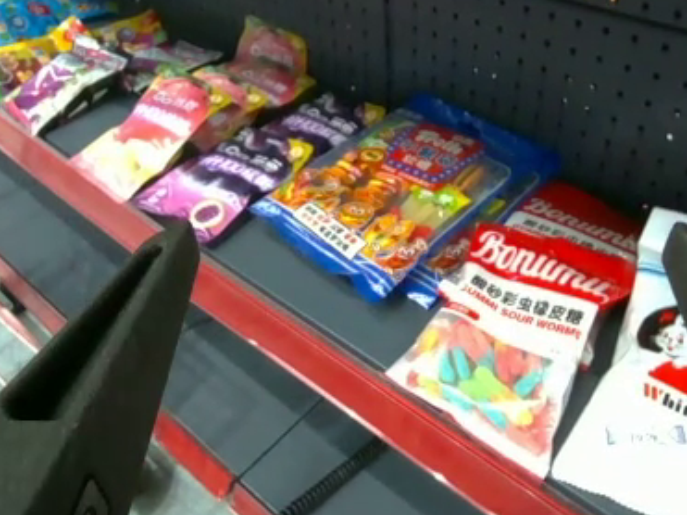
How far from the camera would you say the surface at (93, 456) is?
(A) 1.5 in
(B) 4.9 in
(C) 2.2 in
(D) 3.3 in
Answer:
D
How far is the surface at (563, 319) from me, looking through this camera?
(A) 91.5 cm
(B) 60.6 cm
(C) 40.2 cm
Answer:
C
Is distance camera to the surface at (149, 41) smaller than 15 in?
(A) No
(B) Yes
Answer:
A
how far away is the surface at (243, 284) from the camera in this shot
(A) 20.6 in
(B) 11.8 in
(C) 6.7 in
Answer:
A
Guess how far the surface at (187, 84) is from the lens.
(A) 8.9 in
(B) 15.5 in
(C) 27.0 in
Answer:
C
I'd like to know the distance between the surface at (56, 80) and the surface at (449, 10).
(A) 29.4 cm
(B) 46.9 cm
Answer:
B
